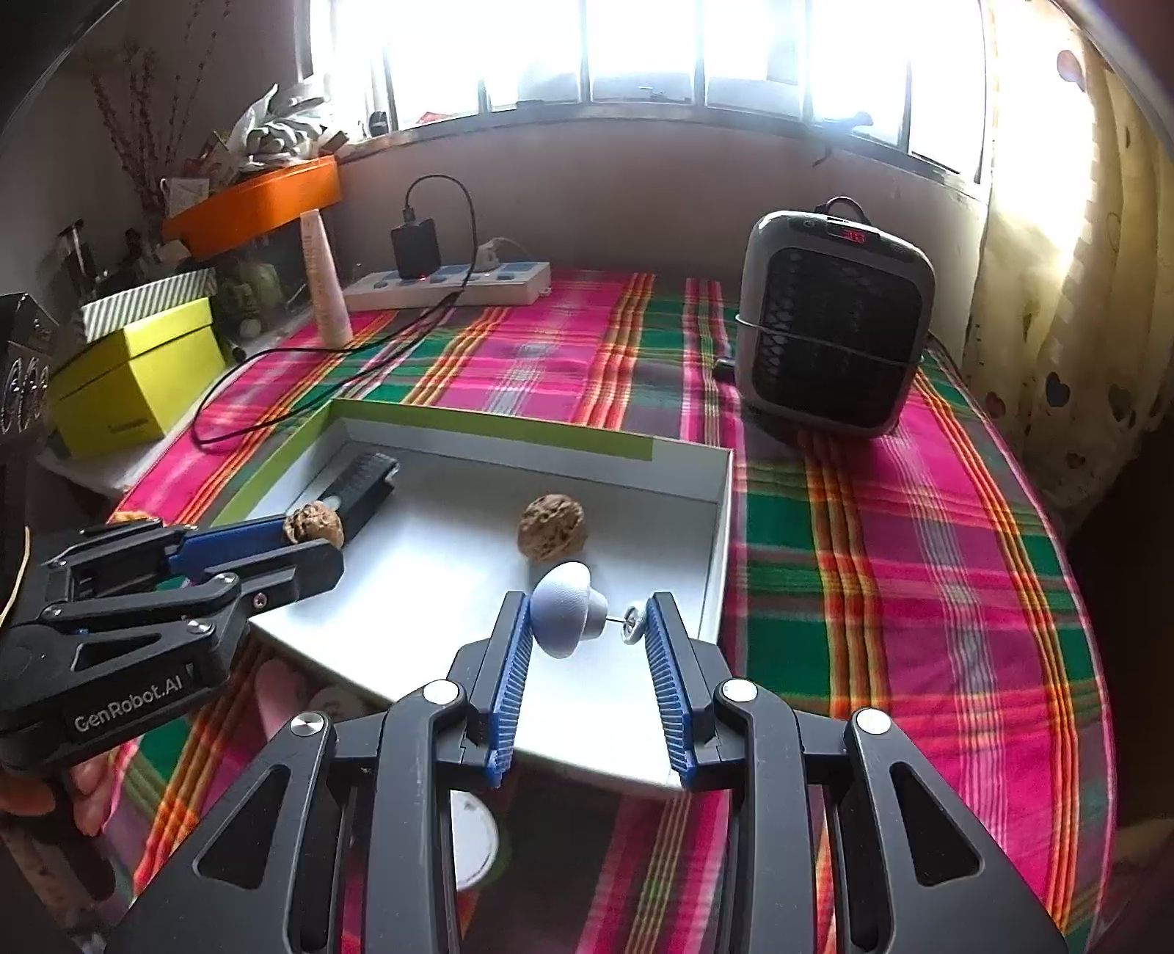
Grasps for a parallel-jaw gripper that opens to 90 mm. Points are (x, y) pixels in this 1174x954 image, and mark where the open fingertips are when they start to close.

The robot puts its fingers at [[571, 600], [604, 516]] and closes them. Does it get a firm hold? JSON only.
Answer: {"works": false, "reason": "slips"}

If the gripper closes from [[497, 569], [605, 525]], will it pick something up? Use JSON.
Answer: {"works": true}

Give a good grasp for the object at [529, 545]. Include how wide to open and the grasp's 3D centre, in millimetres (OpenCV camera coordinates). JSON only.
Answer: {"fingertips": [[497, 555], [610, 540]], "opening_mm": 51, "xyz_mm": [-13, 25, 199]}

